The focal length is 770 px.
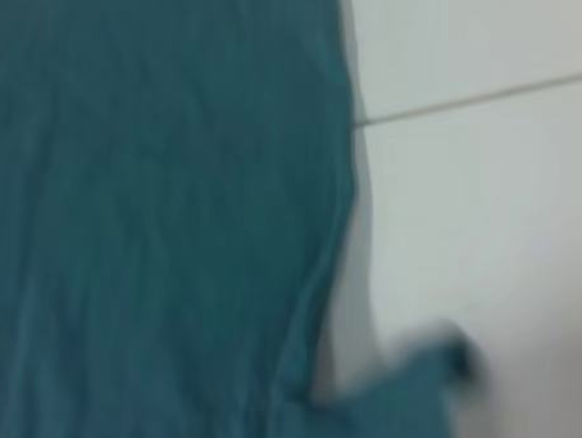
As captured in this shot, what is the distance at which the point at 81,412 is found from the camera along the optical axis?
0.325m

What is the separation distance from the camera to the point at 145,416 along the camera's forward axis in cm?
31.6

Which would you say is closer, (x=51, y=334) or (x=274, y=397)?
(x=274, y=397)

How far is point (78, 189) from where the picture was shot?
384 mm

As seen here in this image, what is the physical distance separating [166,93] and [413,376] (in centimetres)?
19.8

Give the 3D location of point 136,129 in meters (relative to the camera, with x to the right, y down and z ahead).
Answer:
(-0.078, -0.046, 0.393)

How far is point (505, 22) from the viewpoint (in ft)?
1.165

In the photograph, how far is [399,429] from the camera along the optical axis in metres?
0.281

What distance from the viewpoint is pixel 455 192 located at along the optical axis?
1.063 ft

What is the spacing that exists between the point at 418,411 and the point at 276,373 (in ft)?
0.190

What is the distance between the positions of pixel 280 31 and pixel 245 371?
178 mm

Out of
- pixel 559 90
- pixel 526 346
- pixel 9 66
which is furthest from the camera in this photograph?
pixel 9 66

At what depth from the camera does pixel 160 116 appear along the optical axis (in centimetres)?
39.2

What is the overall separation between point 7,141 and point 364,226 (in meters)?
0.208

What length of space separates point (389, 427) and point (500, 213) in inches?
3.77

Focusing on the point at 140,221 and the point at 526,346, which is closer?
the point at 526,346

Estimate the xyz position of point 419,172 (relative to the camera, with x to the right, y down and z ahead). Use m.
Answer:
(0.055, -0.020, 0.334)

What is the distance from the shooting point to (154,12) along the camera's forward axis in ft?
1.415

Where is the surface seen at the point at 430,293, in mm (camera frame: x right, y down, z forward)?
(55, 29, 307)

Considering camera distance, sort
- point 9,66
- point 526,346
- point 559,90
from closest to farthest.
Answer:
1. point 526,346
2. point 559,90
3. point 9,66

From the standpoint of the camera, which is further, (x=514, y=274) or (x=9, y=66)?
(x=9, y=66)

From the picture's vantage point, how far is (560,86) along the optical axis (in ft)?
1.086
